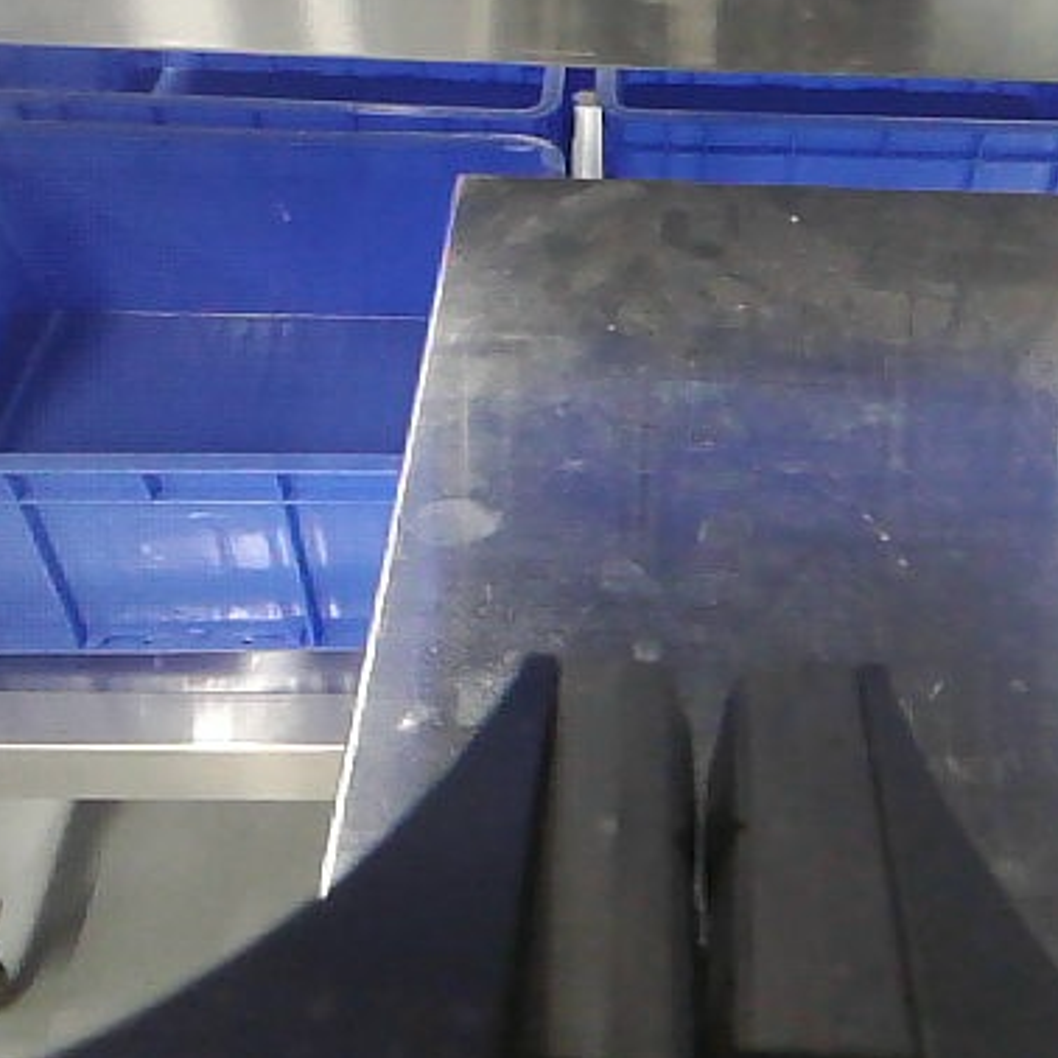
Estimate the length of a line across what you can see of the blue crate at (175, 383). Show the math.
True size ~ 34.2 cm
Endpoints: (168, 651), (183, 133)
Apparent size = sqrt((183 - 168)**2 + (651 - 133)**2) = 518 px
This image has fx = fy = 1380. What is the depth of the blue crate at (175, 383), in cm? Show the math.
Depth = focal length * true size / apparent size = 1380 * 34.2 / 518 = 91.1 cm
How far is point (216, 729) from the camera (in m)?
0.789
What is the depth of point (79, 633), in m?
0.804
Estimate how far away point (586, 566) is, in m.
0.373
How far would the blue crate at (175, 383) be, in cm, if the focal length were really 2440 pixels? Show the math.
Depth = focal length * true size / apparent size = 2440 * 34.2 / 518 = 161.1 cm
